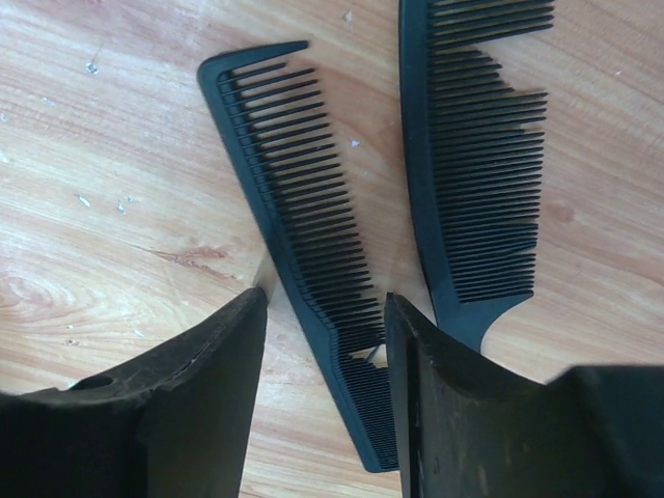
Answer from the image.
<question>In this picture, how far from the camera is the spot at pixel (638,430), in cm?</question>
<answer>approximately 3.0 centimeters</answer>
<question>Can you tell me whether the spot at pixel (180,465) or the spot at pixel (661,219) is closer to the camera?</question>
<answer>the spot at pixel (180,465)</answer>
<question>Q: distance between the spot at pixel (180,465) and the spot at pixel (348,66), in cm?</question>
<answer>approximately 9.2 centimeters</answer>
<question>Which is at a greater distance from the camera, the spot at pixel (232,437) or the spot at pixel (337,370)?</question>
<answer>the spot at pixel (337,370)</answer>
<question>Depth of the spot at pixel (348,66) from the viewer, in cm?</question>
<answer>approximately 10.9 centimeters</answer>
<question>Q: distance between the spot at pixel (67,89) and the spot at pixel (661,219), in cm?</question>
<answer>approximately 16.9 centimeters</answer>
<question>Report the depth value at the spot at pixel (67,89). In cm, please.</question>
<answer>approximately 11.5 centimeters</answer>
